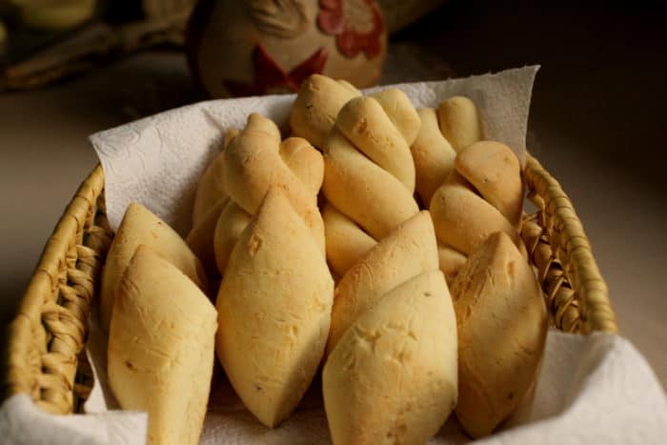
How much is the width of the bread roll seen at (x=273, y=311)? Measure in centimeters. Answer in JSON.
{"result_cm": 4.3}
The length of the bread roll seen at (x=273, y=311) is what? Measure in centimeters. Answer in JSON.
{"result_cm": 9.2}
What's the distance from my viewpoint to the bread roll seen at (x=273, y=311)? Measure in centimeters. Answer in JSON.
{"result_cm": 50.8}
